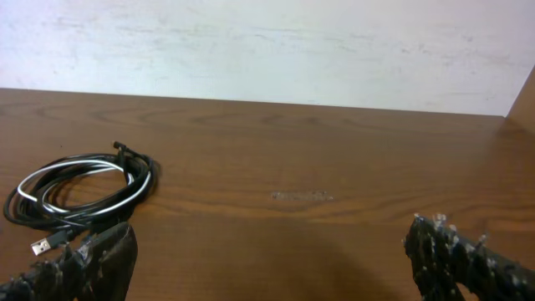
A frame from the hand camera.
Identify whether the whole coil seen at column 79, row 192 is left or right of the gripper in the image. left
